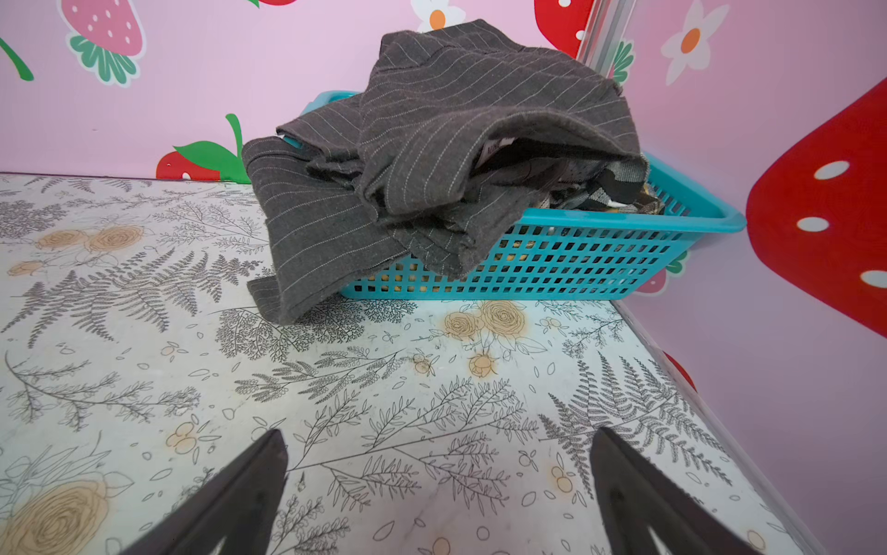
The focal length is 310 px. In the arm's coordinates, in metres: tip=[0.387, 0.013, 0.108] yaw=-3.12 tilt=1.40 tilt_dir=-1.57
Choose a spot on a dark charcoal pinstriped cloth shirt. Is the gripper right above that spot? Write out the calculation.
Dark charcoal pinstriped cloth shirt: at (383, 189)
Spot straight below the gripper: (411, 551)
Gap right in the picture ~ -0.031 m
Gap up in the picture ~ 0.114 m
Picture right, in the arm's axes = (cos(yaw), sin(yaw)) = (cos(-3.12), sin(-3.12)) = (-1.000, -0.022)
Picture up, in the arm's axes = (-sin(yaw), cos(yaw)) = (0.022, -1.000)
Move = gap right * picture right + gap up * picture up = -0.031 * (-1.000, -0.022) + 0.114 * (0.022, -1.000) = (0.034, -0.113) m
Goal = tip + move = (0.387, 0.013) + (0.034, -0.113) = (0.421, -0.100) m
Length of the move = sqrt(0.034**2 + (-0.113)**2) = 0.118 m
Lined up (within 0.02 m)? 0.118 >= 0.02, so no
